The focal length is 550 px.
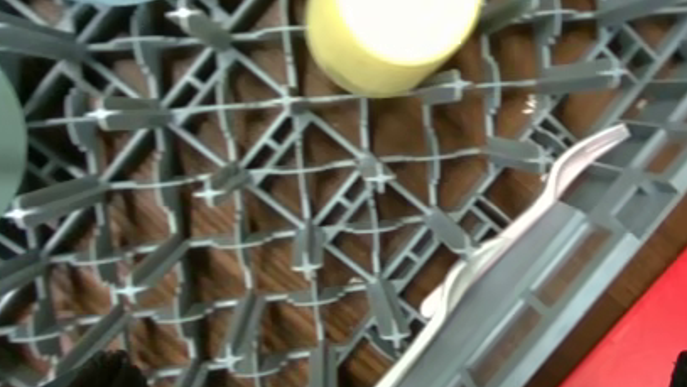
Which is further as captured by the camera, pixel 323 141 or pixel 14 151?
pixel 323 141

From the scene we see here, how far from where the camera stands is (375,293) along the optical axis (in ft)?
0.988

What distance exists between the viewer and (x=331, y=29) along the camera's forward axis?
228 millimetres

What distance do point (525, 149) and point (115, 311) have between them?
0.768ft

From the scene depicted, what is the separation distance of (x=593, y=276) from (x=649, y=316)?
0.145m

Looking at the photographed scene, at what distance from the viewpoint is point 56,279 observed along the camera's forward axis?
0.334 meters

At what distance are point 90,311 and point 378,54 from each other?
0.238 meters

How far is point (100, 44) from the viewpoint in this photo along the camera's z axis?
300 mm

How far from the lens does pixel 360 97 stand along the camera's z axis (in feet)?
0.960

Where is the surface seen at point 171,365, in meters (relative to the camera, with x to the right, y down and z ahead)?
(-0.099, 0.100, 0.333)

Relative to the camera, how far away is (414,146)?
322mm

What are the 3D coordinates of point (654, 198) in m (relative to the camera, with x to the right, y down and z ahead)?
(0.148, 0.002, 0.245)

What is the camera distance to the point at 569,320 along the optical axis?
24.3cm

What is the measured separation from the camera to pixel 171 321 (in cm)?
30.5

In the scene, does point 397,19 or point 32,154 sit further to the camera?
point 32,154

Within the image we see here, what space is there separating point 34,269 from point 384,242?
0.607 feet

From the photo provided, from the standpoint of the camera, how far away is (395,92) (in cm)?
26.6

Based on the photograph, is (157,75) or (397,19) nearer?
(397,19)

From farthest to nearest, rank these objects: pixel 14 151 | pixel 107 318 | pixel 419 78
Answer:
pixel 107 318
pixel 14 151
pixel 419 78

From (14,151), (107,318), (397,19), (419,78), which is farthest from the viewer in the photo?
(107,318)

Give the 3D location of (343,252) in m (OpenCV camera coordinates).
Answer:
(0.001, 0.035, 0.325)

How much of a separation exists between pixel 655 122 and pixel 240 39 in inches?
9.03

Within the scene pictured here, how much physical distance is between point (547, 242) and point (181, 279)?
7.91 inches
